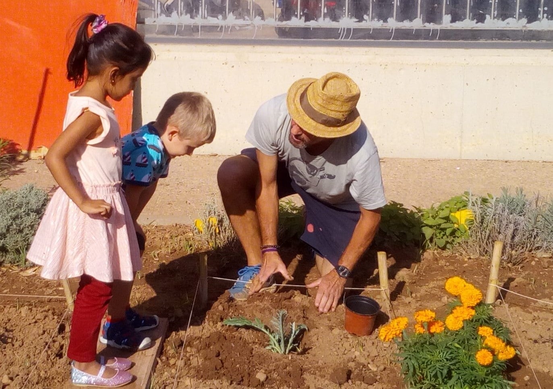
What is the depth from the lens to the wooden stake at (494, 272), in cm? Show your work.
Opposite edges: (499, 241), (490, 304)
Physical span across the view ≈ 35.5 cm
Apparent span = √((499 − 490)² + (304 − 241)²) = 64 px
Focal length ≈ 640 px
Distance = focal length × physical span / apparent span = 640 × 35.5 / 64 = 355.0 cm
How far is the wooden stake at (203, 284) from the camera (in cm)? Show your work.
Opposite edges: (203, 253), (202, 308)
Physical span across the view ≈ 31.0 cm
Apparent span = √((203 − 202)² + (308 − 253)²) = 55 px
Distance = focal length × physical span / apparent span = 640 × 31.0 / 55 = 360.7 cm
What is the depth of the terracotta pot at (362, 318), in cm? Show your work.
Opposite edges: (362, 295), (362, 336)
Physical span across the view ≈ 21.8 cm
Apparent span = 336 − 295 = 41 px
Distance = focal length × physical span / apparent span = 640 × 21.8 / 41 = 340.3 cm
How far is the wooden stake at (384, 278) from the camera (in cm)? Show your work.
Opposite edges: (381, 251), (387, 312)
Physical span across the view ≈ 34.7 cm
Apparent span = √((387 − 381)² + (312 − 251)²) = 61 px
Distance = focal length × physical span / apparent span = 640 × 34.7 / 61 = 364.1 cm
